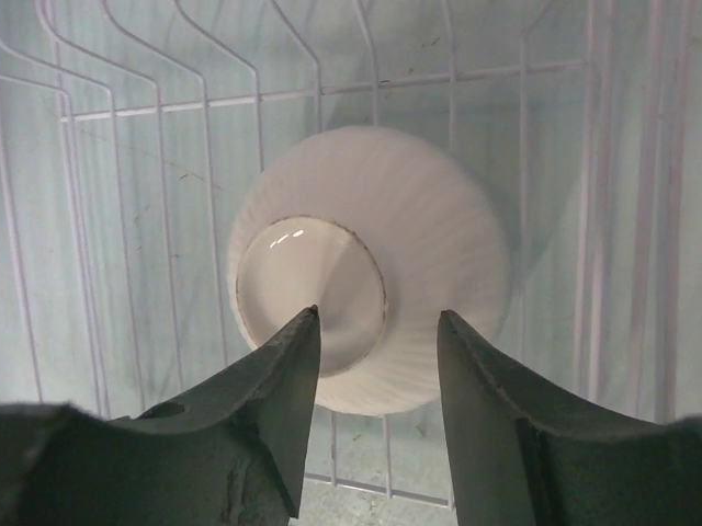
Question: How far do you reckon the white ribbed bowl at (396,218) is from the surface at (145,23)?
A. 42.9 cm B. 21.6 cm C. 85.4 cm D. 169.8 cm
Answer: B. 21.6 cm

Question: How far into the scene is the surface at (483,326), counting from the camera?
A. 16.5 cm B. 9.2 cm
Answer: A. 16.5 cm

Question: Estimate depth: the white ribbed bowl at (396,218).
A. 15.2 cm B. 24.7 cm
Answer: A. 15.2 cm

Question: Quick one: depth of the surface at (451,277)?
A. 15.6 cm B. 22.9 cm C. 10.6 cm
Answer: A. 15.6 cm

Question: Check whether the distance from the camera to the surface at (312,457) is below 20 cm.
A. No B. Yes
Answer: A. No

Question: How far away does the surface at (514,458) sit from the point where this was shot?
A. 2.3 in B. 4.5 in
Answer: A. 2.3 in

